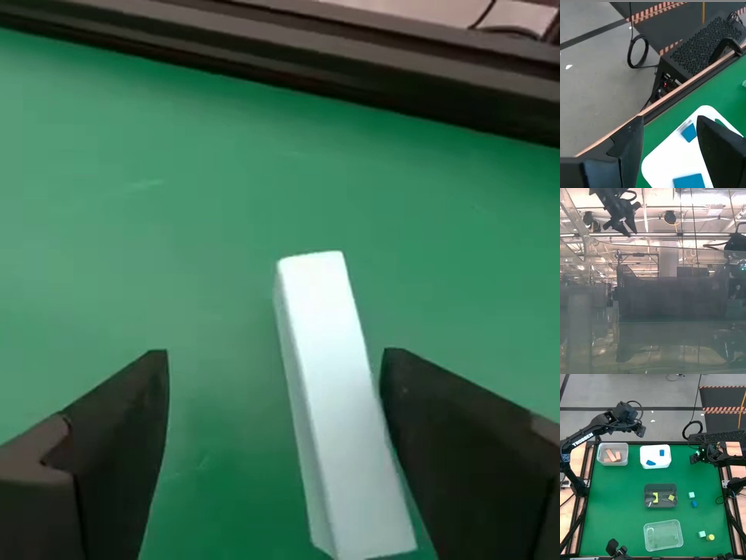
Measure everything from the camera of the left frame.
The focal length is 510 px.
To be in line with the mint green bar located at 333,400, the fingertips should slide 1.3 centimetres to the right.
